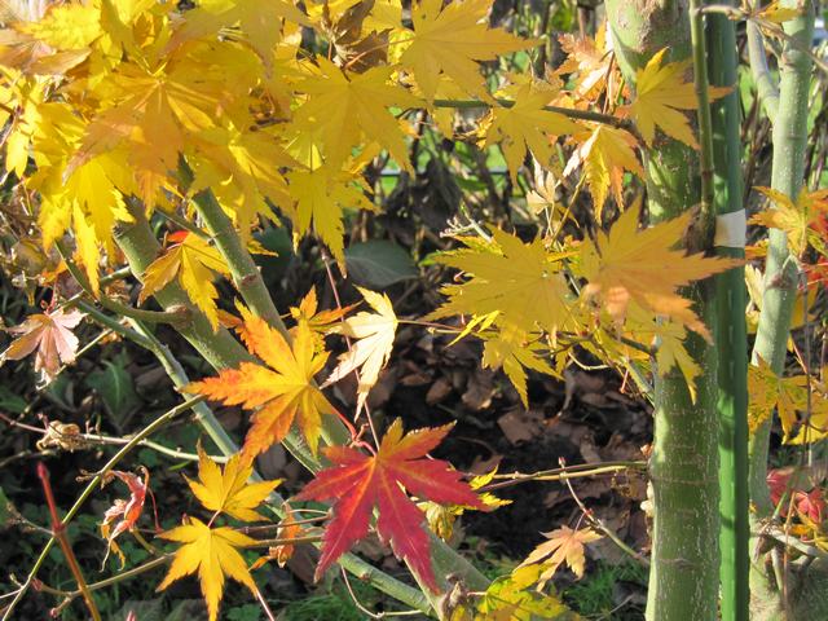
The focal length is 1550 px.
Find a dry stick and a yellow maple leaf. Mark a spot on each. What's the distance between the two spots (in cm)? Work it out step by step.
Dry stick: at (348, 338), depth ~ 79.5 cm
Yellow maple leaf: at (154, 115), depth ~ 60.0 cm
Offset in the image plane ~ 11.2 cm
Depth offset = 79.5 - 60.0 = 19.5 cm
Distance = sqrt(offset in the image plane**2 + depth offset**2) = sqrt(11.2**2 + 19.5**2) = 22.5 cm
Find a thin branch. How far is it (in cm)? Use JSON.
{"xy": [550, 109], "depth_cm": 67.4}
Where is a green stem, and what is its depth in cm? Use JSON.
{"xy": [229, 359], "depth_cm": 78.1}
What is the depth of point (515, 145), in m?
0.684
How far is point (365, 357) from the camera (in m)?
0.728
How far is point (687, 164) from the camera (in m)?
0.692
